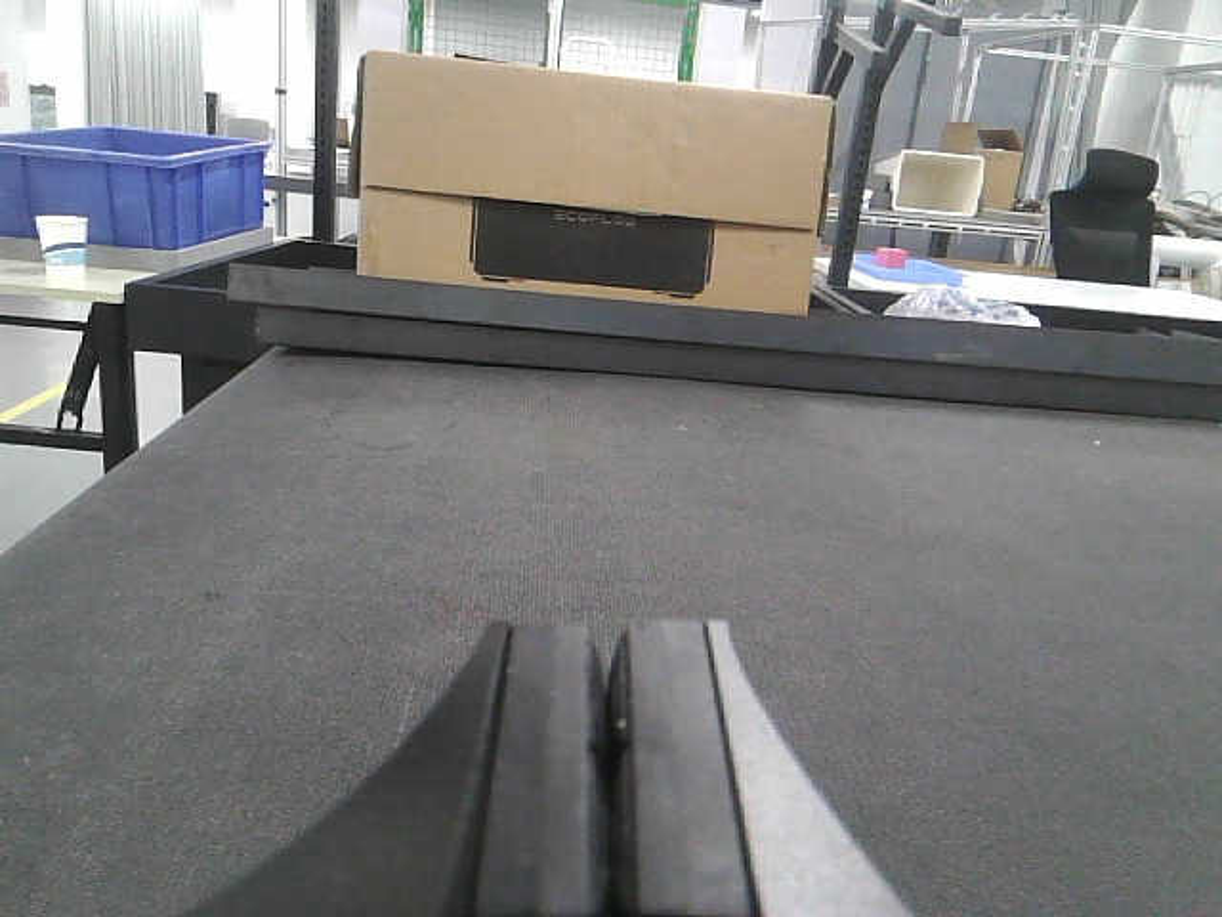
> The cardboard box — how wide is it in reality?
0.21 m or so.
> how big is the cardboard box lengthwise
0.46 m.
> distance camera the paper cup
About 1.34 m from the camera.
